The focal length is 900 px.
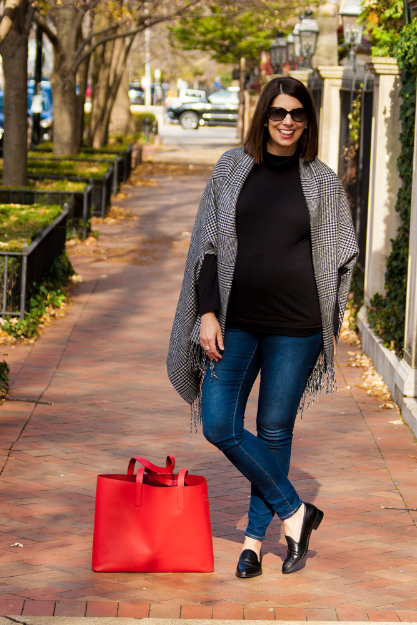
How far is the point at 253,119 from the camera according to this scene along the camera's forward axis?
11.3 ft

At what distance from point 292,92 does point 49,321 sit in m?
5.86

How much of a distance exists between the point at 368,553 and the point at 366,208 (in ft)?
19.2

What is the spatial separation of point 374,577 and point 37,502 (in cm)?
172

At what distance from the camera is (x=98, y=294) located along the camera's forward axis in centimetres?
1023

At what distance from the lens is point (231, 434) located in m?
3.40

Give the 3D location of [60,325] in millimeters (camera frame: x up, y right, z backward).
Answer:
(-130, -1431, -8758)

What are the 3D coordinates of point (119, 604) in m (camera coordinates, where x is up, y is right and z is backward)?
(-1.09, -0.33, -3.37)

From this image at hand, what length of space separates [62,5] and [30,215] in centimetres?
605

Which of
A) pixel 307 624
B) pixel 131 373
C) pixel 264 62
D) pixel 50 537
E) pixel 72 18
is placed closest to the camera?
pixel 307 624

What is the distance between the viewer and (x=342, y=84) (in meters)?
10.6

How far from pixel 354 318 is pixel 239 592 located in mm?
5485

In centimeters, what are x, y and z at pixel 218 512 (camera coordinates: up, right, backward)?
(-98, 5, -441)

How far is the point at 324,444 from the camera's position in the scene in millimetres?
5617

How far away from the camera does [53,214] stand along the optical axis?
10406mm

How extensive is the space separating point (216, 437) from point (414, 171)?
352 cm

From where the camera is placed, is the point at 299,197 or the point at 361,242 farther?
the point at 361,242

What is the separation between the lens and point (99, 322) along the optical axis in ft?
29.5

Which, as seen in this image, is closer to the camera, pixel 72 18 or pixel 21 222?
pixel 21 222

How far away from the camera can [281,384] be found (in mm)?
3453

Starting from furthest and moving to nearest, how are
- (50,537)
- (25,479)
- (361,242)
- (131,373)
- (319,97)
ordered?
(319,97), (361,242), (131,373), (25,479), (50,537)

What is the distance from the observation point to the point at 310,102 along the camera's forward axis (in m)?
3.41

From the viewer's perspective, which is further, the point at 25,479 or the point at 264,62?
the point at 264,62
